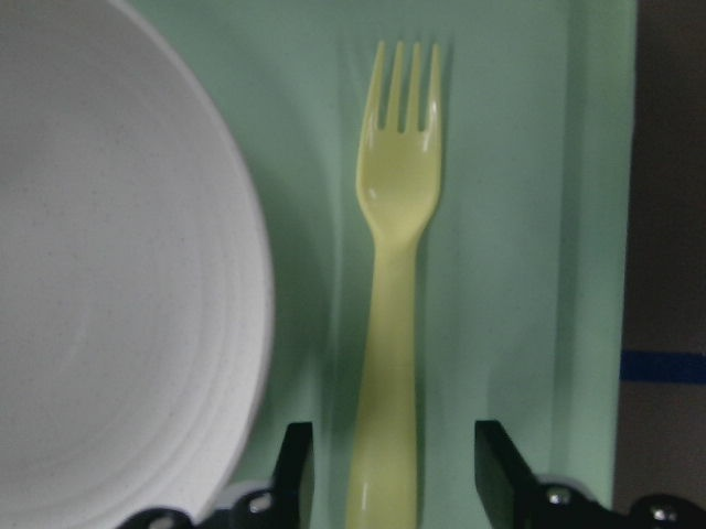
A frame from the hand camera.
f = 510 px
The side offset from the fingertips to the white plate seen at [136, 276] works out to 8.1 centimetres to the left.
In the camera picture, the vertical way to aim at the white plate is up.
